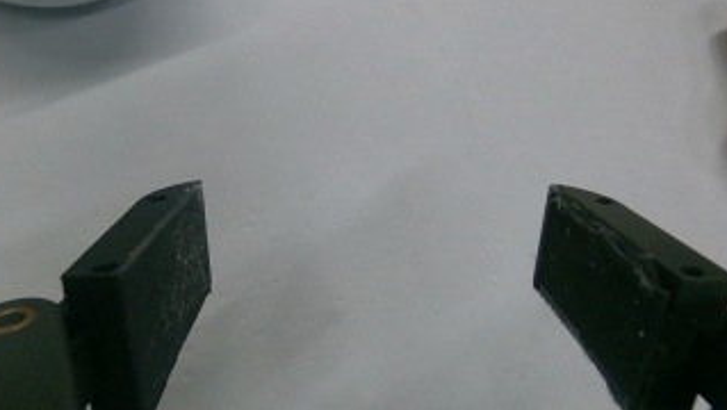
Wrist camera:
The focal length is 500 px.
1. Tell me the distance from the viewpoint to pixel x=395, y=267.
14.7 cm.
2. the camera and pixel x=58, y=349 more than 10 cm apart?
No.
3. Please compare pixel x=215, y=402 and pixel x=450, y=169 and say which is nearer to the camera.
pixel x=215, y=402
4. please estimate depth for pixel x=299, y=226
14.6 cm or so.
5. Tell me the distance between pixel x=395, y=267 and pixel x=450, y=169.
Approximately 4.1 cm.
6. Checking: how far is pixel x=156, y=187 from my camera right now?
It's roughly 14.2 cm from the lens.
7. Range to pixel x=586, y=361?
That's 14.7 cm.
8. For the log: distance between pixel x=156, y=187 and pixel x=215, y=402?
Just about 6.3 cm.
